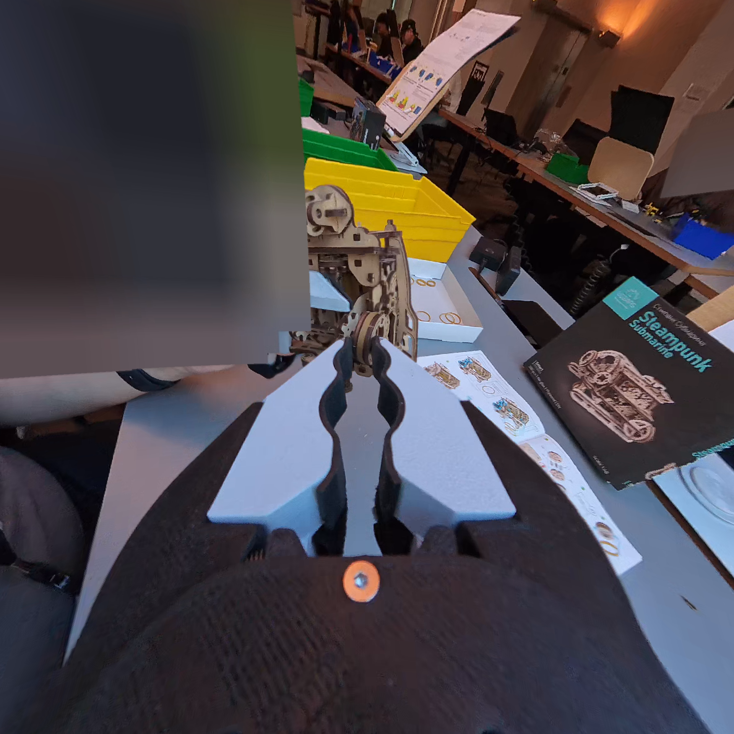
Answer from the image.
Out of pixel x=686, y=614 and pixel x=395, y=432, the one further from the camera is pixel x=686, y=614.
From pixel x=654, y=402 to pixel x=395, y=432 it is 0.406 m.
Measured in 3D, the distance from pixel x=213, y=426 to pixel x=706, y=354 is 0.503 m.
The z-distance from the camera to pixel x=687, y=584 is 0.318 m.
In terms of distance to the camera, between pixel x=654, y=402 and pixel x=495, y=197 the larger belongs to pixel x=495, y=197.
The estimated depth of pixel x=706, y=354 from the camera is 0.314 m.
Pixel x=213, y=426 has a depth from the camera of 0.302 m.
